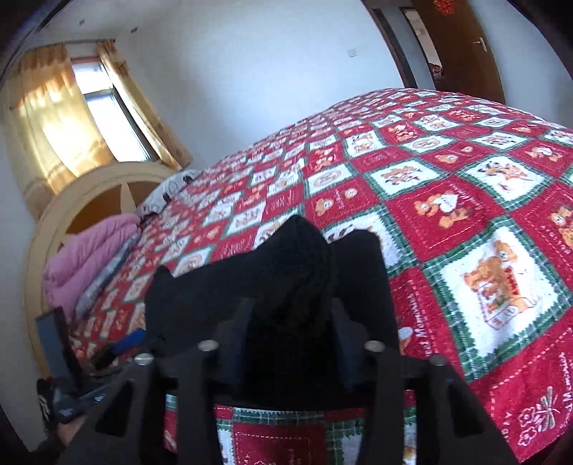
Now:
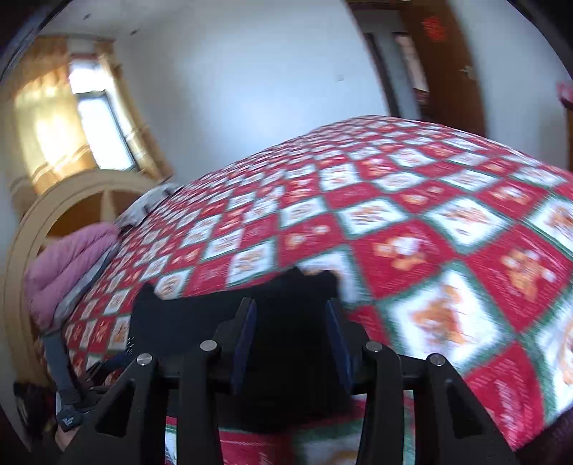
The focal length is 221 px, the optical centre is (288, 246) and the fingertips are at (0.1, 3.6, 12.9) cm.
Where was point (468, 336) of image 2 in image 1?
[526, 299]
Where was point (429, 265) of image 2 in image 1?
[474, 222]
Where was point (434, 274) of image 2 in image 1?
[482, 231]
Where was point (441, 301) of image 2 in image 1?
[493, 260]
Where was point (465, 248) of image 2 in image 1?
[510, 204]
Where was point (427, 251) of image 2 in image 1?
[470, 207]
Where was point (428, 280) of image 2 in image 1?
[475, 237]
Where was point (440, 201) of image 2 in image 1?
[475, 159]
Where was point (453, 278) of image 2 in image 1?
[503, 234]
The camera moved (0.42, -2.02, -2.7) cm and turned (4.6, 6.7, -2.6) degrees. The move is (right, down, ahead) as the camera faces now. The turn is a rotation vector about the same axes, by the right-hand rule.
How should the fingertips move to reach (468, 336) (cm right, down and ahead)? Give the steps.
Same point in image 1: (526, 299)
Lens distortion: too large to triangulate
Depth ≈ 10.9 cm
Right of the camera ≈ 13.0 cm
Down from the camera ≈ 6.5 cm
From the fingertips = (right, down, depth) - fingertips = (13.0, 6.5, 10.9) - (0.1, 3.6, 12.9) = (12.9, 2.9, -2.0) cm
Between the fingers? no
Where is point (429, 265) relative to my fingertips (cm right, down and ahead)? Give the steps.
Same point in image 1: (474, 222)
Lens distortion: too large to triangulate
Depth ≈ 17.7 cm
Right of the camera ≈ 13.3 cm
Down from the camera ≈ 1.8 cm
From the fingertips = (right, down, depth) - fingertips = (13.3, 1.8, 17.7) - (0.1, 3.6, 12.9) = (13.2, -1.8, 4.8) cm
Between the fingers? no
